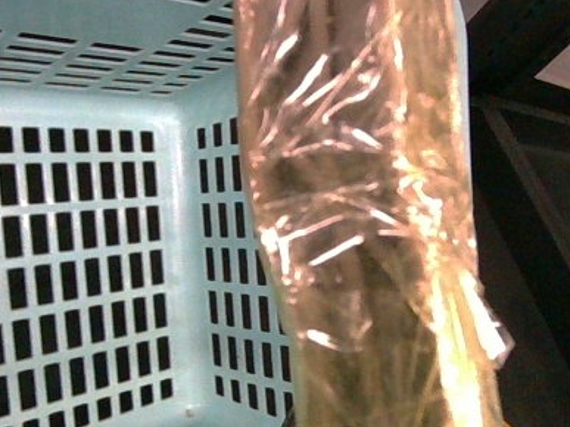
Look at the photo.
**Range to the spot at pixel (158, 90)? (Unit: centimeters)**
34.2 centimeters

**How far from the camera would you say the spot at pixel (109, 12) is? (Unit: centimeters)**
23.2 centimeters

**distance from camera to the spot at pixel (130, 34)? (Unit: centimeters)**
25.3 centimeters

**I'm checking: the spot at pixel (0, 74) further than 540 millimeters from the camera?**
No

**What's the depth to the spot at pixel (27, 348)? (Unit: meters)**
0.307 meters

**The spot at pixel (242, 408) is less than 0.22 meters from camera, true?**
No

